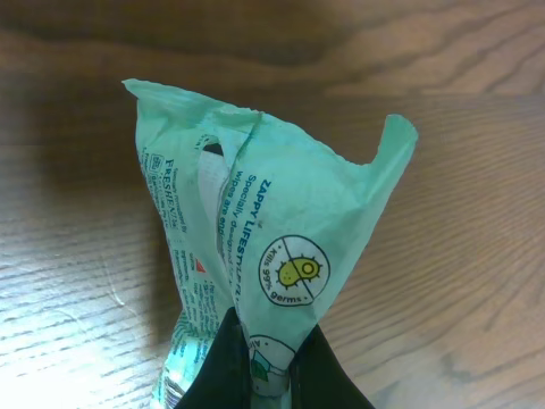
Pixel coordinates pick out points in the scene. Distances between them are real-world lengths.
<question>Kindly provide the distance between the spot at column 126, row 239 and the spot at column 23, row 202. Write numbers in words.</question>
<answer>Four centimetres.</answer>
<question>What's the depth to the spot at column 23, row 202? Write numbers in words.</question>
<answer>Thirteen centimetres.</answer>
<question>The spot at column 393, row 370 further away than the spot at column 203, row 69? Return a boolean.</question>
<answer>True</answer>
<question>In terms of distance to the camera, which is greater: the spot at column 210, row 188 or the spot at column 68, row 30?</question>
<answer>The spot at column 68, row 30.</answer>
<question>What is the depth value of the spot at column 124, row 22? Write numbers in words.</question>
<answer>Fourteen centimetres.</answer>
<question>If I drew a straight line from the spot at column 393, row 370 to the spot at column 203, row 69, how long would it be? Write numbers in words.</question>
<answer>Twenty-one centimetres.</answer>
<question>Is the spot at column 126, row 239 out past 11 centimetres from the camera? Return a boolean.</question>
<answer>True</answer>
